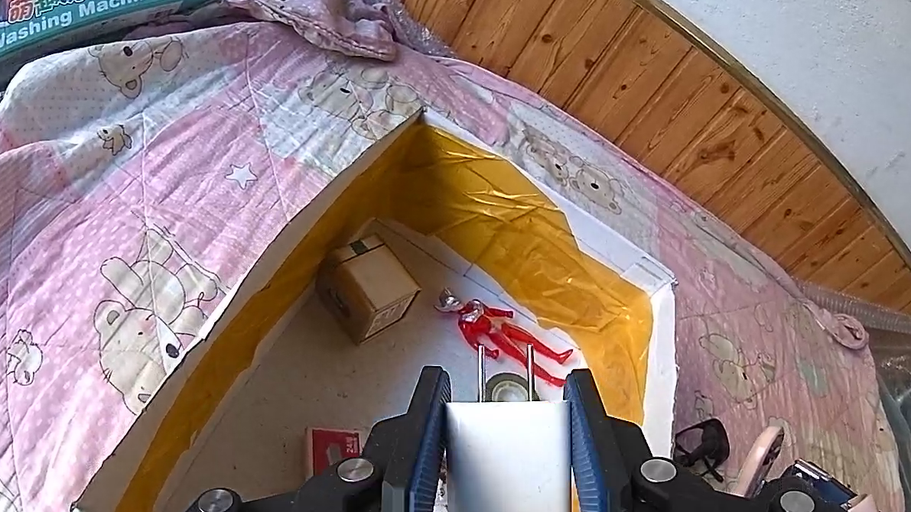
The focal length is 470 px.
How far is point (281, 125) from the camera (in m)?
0.400
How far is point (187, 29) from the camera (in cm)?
37.5
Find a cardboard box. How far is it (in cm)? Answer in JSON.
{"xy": [362, 284], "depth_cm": 29.0}
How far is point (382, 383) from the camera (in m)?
0.306
